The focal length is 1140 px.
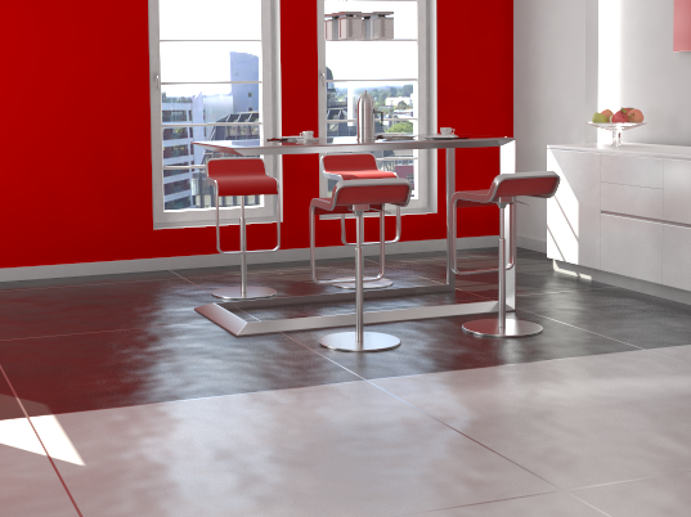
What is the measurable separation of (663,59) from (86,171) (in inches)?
159

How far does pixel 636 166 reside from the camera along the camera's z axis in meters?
7.16

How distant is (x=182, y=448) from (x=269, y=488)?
1.75 ft

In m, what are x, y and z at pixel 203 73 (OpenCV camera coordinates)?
(-1.04, -1.36, 8.28)

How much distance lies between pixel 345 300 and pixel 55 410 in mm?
2696

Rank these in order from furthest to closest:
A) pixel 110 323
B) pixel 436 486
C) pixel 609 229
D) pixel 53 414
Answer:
pixel 609 229 > pixel 110 323 > pixel 53 414 > pixel 436 486

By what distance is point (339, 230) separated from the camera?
8755 millimetres

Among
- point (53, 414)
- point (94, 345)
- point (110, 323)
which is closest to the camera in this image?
point (53, 414)

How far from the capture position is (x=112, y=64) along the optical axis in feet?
25.8

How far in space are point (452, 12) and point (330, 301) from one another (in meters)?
3.03

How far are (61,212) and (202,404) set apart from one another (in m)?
3.52

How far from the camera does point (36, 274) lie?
784 cm

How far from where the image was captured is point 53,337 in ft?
19.8

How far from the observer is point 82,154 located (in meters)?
7.87

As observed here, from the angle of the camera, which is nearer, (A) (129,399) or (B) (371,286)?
(A) (129,399)

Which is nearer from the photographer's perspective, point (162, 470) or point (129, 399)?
point (162, 470)

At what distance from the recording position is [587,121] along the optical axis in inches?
331

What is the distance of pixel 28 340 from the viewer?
5958mm

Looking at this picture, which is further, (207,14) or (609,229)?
(207,14)

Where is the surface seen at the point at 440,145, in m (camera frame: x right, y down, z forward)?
(0.53, -0.63, 6.44)

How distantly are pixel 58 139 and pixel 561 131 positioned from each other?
3715 mm

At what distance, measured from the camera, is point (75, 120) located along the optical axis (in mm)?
7820

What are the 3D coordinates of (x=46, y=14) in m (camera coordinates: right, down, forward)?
(-2.05, -1.68, 7.64)
